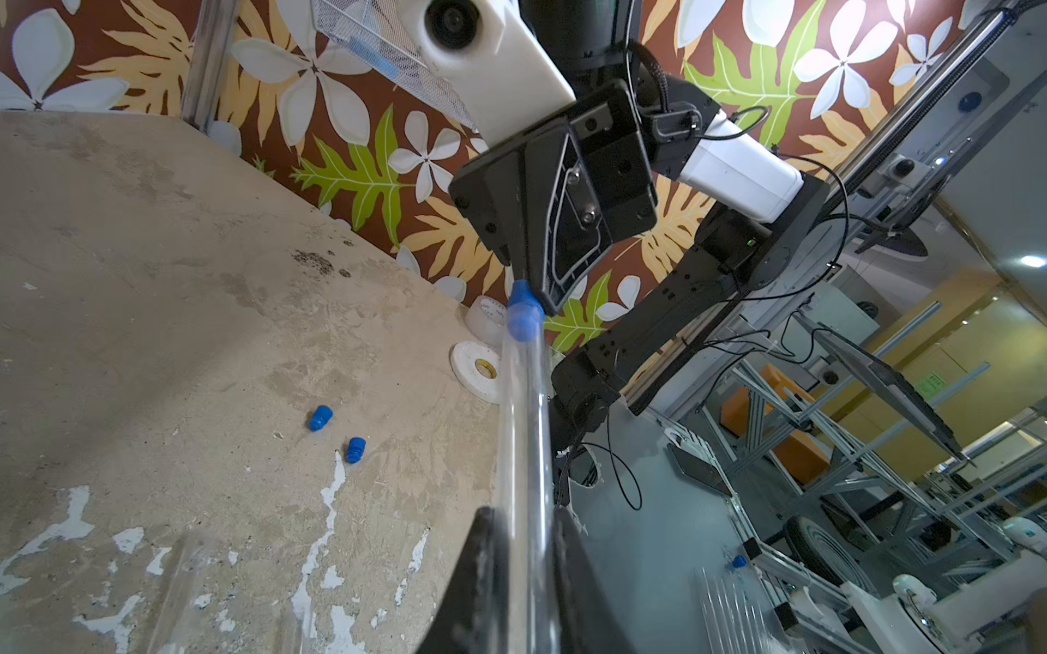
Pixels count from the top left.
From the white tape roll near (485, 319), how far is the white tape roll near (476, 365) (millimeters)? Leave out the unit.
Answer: 100
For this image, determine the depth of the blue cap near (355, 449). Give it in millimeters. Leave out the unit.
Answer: 358
